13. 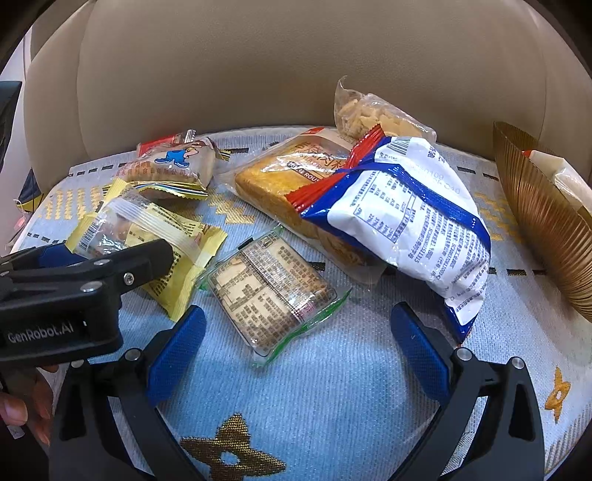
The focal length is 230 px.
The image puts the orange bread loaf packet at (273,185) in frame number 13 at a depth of 0.138 m.
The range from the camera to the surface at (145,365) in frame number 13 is 0.059 m.
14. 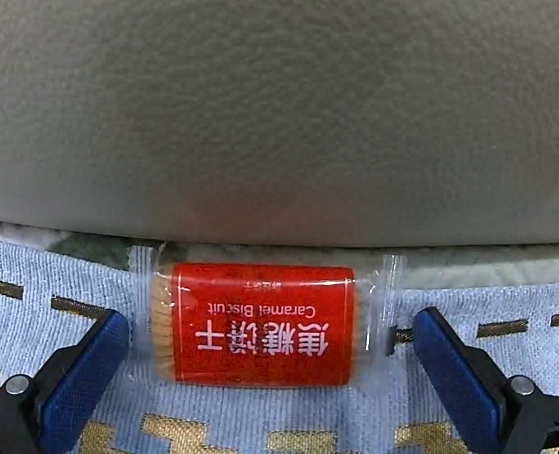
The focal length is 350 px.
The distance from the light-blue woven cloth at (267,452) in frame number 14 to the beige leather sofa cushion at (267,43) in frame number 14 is 0.114 m.
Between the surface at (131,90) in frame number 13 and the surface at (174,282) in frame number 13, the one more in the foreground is the surface at (174,282) in frame number 13.
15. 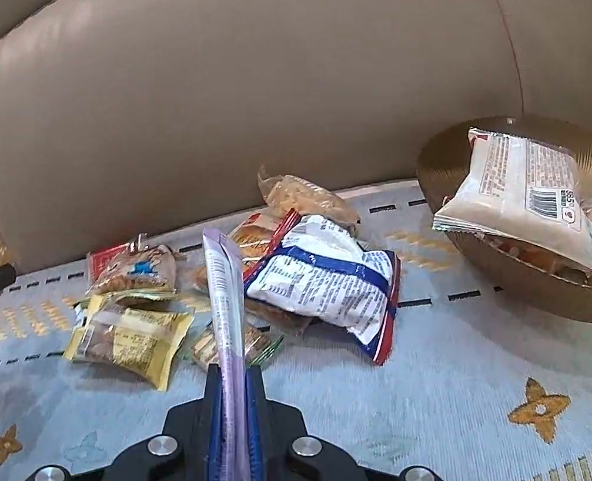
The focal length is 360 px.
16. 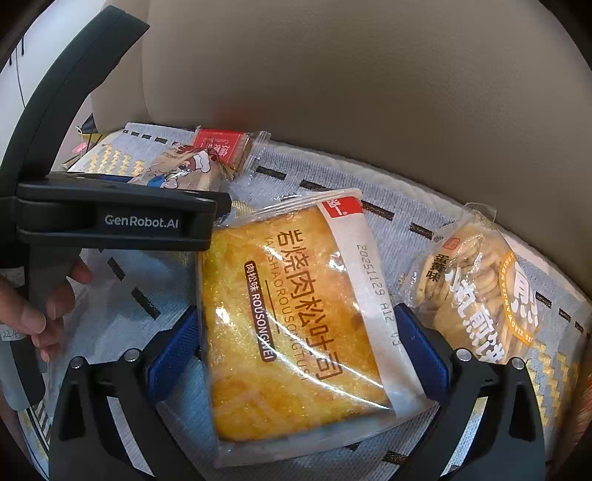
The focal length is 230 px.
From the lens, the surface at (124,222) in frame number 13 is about 0.101 m away.
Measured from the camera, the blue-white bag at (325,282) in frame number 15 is 0.233 m away.
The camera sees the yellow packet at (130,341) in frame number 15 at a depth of 0.244 m.
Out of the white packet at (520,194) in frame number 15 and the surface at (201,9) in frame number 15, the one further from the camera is the surface at (201,9) in frame number 15.
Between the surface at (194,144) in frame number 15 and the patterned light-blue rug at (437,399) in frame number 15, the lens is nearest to the patterned light-blue rug at (437,399) in frame number 15.
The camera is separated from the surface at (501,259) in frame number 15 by 0.187 m.
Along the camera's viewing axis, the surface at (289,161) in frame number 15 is 0.370 m out.
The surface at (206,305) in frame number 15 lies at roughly 0.307 m from the camera.
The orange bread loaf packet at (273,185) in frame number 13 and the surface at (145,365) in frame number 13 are 0.119 m apart.
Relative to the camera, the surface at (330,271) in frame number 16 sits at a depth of 0.107 m.
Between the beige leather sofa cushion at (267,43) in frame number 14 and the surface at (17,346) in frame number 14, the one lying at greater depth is the surface at (17,346) in frame number 14.
